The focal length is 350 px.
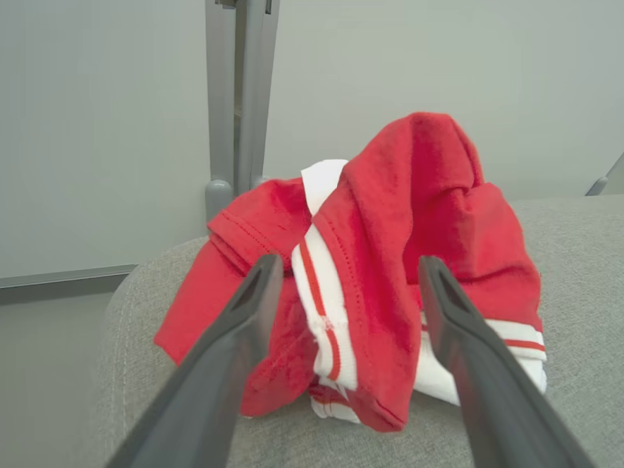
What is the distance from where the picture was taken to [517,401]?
5.8 centimetres

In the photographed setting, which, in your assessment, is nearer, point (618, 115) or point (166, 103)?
point (166, 103)

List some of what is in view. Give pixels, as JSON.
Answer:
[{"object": "clothing", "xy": [407, 231]}]

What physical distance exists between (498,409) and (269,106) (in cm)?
52.1

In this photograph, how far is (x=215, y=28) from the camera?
17.48 inches

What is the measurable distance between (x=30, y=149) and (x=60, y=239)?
14.7cm

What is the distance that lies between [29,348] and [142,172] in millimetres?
345

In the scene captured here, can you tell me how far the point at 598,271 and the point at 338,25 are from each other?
43.2 cm

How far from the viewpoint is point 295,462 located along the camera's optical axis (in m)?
0.158

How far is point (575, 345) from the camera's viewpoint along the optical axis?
212 millimetres

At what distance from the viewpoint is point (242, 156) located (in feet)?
1.824

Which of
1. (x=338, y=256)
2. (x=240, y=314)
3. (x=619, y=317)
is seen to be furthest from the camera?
(x=619, y=317)

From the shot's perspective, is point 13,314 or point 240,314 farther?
point 13,314

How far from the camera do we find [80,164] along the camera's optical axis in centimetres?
49.0

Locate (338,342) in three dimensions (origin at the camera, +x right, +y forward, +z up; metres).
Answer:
(0.009, 0.117, -0.038)

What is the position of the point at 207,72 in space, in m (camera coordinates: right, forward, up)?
(-0.134, 0.471, 0.209)

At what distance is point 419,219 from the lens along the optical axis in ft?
0.516

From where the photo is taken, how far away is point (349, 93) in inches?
21.38
